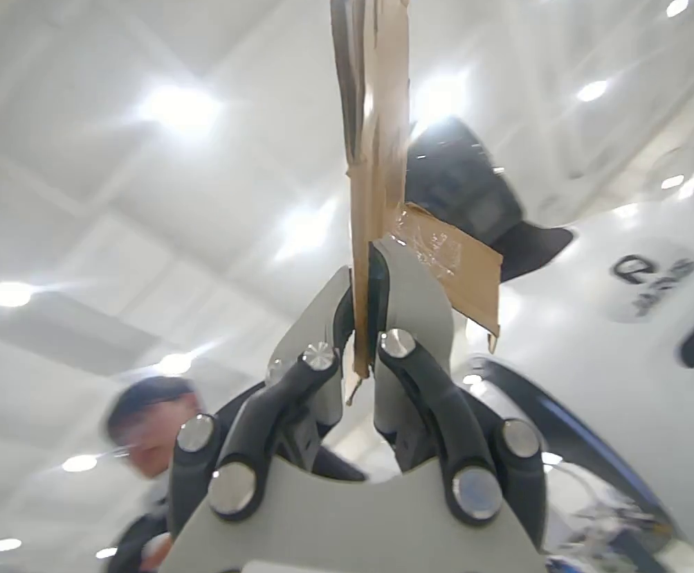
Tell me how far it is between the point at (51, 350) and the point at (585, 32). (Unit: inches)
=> roughly 297.0 in
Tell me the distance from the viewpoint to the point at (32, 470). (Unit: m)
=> roughly 4.046 m
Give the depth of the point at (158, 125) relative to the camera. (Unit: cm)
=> roughly 328.4 cm
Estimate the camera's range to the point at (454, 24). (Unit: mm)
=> roughly 3346 mm
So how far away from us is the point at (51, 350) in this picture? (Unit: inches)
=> roughly 152.8 in
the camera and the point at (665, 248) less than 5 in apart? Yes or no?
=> no
